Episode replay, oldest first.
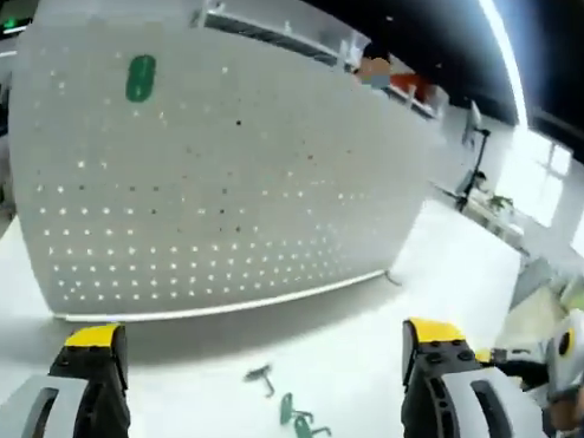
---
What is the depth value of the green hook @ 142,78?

The camera is 16.7 centimetres from the green hook @ 142,78.

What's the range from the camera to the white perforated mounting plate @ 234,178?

It's 26.9 centimetres away.

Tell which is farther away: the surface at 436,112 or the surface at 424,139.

The surface at 436,112 is further away.

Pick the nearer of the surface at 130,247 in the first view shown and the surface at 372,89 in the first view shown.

It's the surface at 130,247 in the first view shown.

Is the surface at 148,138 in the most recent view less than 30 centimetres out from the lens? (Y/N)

Y

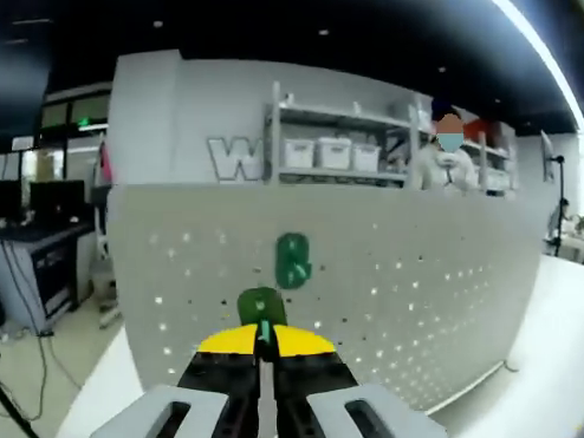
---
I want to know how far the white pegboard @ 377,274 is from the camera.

Maybe 20.9 centimetres.

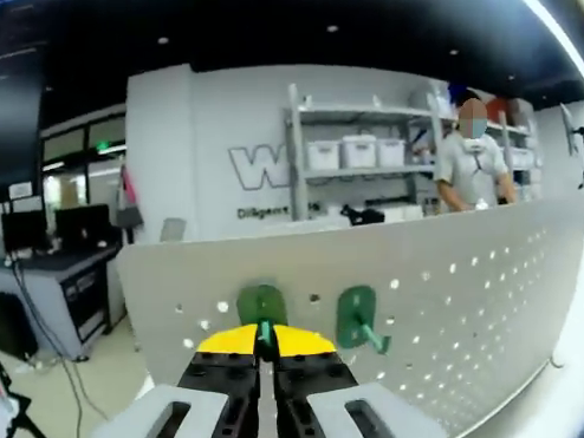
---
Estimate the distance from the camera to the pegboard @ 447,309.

Estimated at 15.4 centimetres.

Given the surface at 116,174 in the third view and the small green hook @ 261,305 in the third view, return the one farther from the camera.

I'd go with the surface at 116,174 in the third view.

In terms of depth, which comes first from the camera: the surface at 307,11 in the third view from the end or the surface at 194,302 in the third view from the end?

The closer one is the surface at 194,302 in the third view from the end.

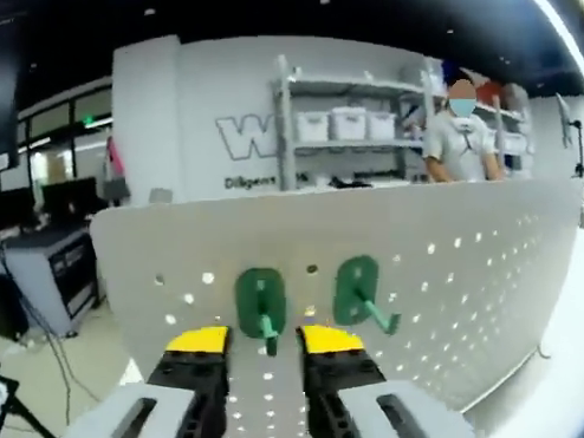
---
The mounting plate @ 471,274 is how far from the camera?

Roughly 15.3 centimetres from the viewpoint.

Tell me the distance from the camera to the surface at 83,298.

That's 150.3 centimetres.

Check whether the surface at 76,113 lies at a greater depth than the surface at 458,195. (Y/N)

Y

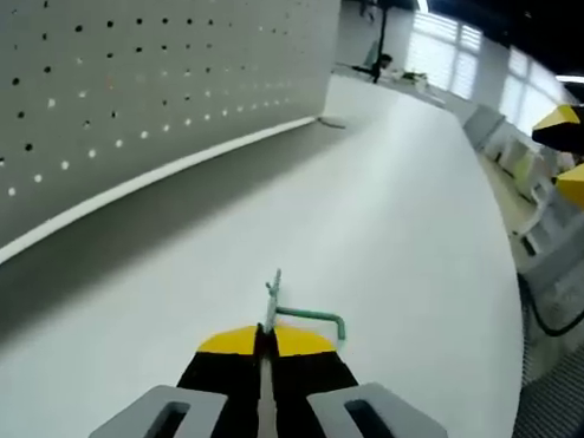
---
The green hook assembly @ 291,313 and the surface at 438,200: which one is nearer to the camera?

The green hook assembly @ 291,313 is nearer.

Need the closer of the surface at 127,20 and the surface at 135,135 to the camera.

It looks like the surface at 127,20 is nearer.

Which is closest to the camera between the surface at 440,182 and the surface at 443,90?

The surface at 440,182, by the look of it.

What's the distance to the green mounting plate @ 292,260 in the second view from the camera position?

It's 18.8 centimetres away.

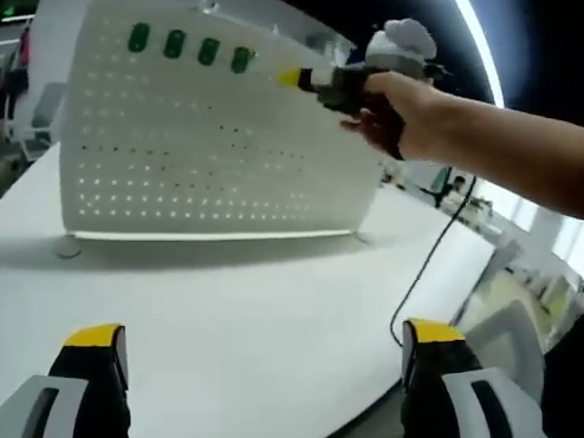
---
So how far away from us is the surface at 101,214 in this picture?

Roughly 30.8 centimetres.

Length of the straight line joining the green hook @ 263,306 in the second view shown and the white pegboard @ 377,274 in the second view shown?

My estimate is 12.7 centimetres.

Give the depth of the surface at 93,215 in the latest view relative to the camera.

30.1 centimetres.

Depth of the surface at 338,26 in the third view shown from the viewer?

Its depth is about 194.7 centimetres.

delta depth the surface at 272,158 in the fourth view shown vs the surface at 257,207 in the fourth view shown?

245.4 centimetres behind.

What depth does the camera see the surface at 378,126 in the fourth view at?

Somewhere near 210.2 centimetres.

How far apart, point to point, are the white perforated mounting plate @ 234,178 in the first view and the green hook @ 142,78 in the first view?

They're about 14.5 centimetres apart.

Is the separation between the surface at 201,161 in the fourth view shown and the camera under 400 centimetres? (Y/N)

Y

